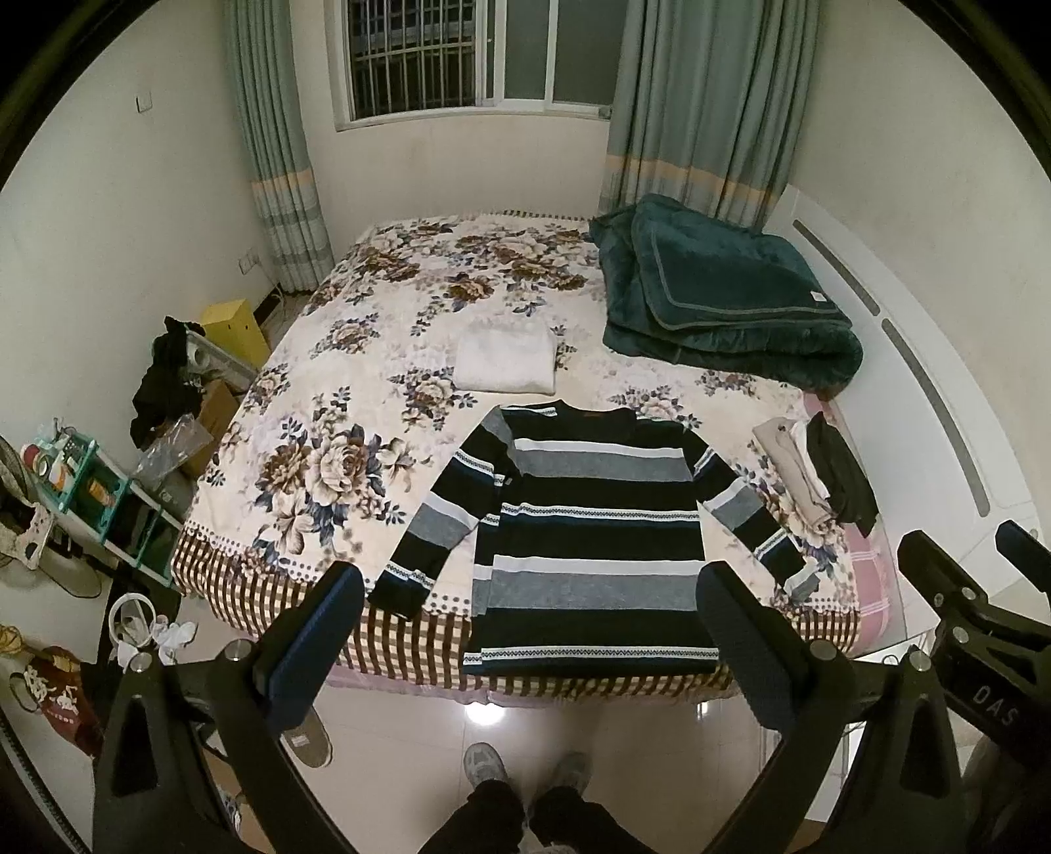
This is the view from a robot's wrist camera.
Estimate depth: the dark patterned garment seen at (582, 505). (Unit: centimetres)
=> Maybe 77 cm.
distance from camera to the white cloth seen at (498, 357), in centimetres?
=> Roughly 94 cm.
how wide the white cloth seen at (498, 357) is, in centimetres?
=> Looks like 24 cm.
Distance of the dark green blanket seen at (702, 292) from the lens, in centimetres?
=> 88 cm.
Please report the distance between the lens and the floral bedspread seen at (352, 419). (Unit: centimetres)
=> Somewhere near 88 cm.
